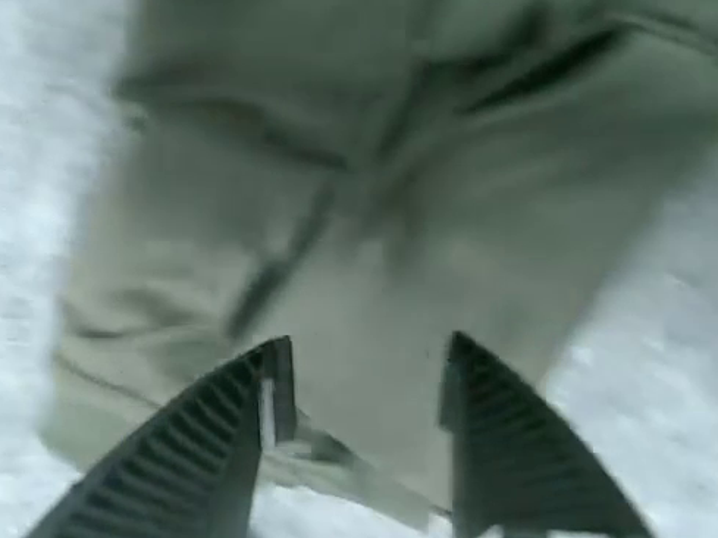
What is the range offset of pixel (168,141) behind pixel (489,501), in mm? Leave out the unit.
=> 72
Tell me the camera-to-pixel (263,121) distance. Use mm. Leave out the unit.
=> 160
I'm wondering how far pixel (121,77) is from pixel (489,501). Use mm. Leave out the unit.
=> 130
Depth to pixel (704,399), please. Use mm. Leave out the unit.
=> 179
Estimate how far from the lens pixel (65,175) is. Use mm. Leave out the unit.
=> 171
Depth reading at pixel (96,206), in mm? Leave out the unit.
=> 170
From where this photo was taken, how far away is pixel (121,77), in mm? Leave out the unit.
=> 160
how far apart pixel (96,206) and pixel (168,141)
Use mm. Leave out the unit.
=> 28
